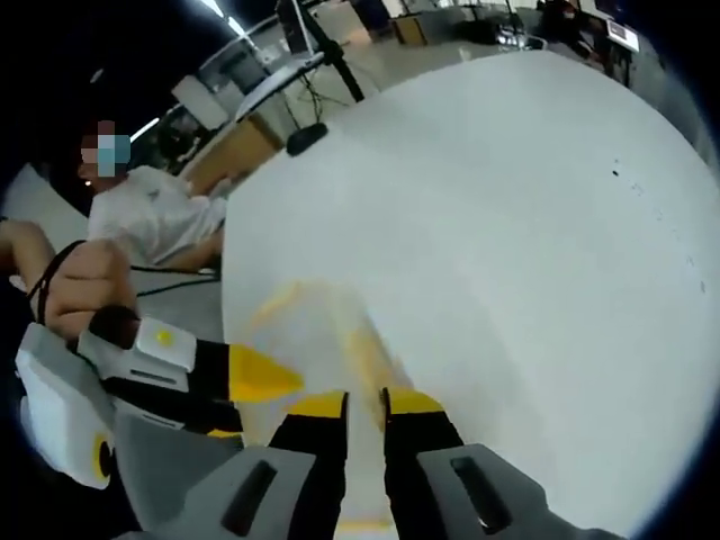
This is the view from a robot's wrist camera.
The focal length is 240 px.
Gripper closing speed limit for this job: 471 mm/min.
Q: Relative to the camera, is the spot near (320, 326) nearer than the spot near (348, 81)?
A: yes
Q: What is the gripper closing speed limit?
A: 471 mm/min
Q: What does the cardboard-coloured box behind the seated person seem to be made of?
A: It seems to be made of brown cardboard.
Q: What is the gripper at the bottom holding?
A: It doesn't appear to be holding anything; its two jaws are apart with a gap between them.
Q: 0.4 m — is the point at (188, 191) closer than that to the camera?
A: no
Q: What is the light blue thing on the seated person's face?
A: A face mask
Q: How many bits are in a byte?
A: Eight bits
